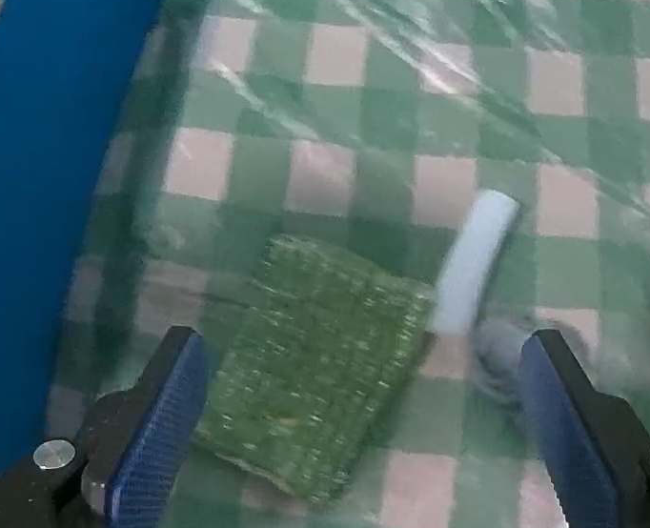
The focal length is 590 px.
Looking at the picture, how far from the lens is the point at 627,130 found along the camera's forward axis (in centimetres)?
25.8

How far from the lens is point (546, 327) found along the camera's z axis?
250 mm

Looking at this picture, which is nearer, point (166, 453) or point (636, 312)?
point (166, 453)

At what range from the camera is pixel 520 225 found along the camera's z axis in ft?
0.86

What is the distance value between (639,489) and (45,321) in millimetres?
272

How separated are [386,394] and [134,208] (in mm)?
148

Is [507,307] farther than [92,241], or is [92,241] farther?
[92,241]

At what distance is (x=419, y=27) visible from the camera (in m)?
0.28

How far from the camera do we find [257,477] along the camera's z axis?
0.25 m

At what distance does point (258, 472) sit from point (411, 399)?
73mm

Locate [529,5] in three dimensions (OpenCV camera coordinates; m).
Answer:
(0.107, -0.134, 0.273)

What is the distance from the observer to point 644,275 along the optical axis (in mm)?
245

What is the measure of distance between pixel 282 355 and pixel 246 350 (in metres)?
0.02

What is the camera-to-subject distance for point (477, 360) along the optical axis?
250 millimetres

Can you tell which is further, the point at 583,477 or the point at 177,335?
the point at 177,335

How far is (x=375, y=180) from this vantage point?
0.901ft

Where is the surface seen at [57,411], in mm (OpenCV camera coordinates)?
(-135, 77, 271)
